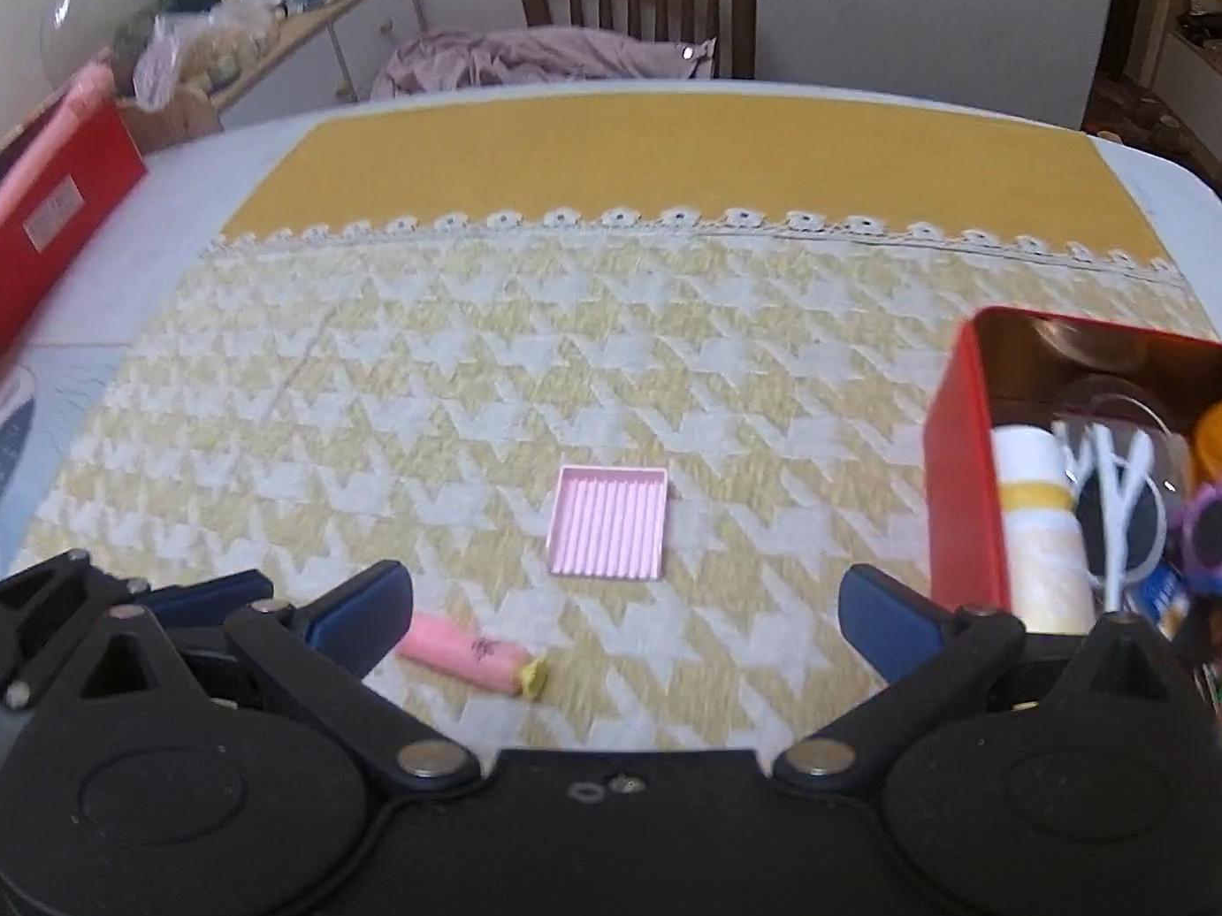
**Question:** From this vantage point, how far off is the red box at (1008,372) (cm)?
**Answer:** Approx. 24.0 cm.

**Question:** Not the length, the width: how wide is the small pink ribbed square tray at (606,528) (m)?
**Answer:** Approx. 0.043 m.

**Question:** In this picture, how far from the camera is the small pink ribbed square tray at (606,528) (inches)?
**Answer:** Approx. 9.7 in.

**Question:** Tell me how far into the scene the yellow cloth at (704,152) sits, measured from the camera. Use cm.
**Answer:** Approx. 40.5 cm.

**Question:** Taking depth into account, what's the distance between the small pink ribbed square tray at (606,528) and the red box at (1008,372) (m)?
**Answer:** Approx. 0.176 m.

